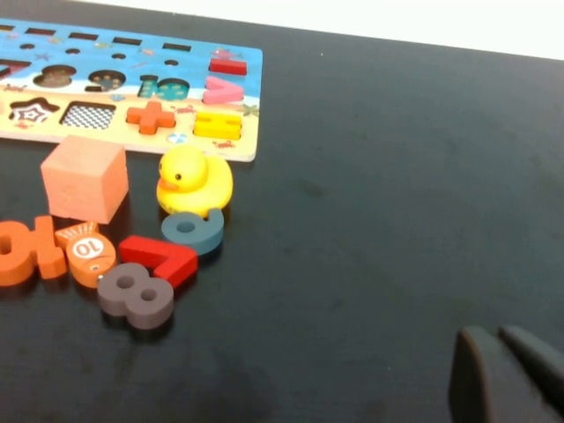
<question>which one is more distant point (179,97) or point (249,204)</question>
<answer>Between point (179,97) and point (249,204), the greater distance from the camera belongs to point (179,97).</answer>
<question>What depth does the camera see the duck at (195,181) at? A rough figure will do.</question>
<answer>The distance from the camera to the duck at (195,181) is 27 centimeters.</answer>
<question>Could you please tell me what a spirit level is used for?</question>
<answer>A spirit level is used to check whether a surface is perfectly horizontal or vertical.</answer>
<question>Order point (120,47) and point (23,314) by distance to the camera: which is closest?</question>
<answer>Of point (120,47) and point (23,314), the camera is closer to point (23,314).</answer>
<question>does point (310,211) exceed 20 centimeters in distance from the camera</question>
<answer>yes</answer>
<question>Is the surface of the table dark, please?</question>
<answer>Yes, it is dark.</answer>
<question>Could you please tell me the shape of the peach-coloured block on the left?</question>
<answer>A cube.</answer>
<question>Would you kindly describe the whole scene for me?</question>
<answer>Several colourful toys sit on the left side of a dark tabletop, including a yellow toy duck, a peach cube and some loose number-shaped pieces. Behind them is a puzzle board with some pieces in place and several empty slots. The right side of the table is mostly clear, with a dark, blurry gripper at the lower right corner.</answer>
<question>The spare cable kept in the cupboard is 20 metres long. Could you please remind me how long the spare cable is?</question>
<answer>The spare cable is 20 metres long.</answer>
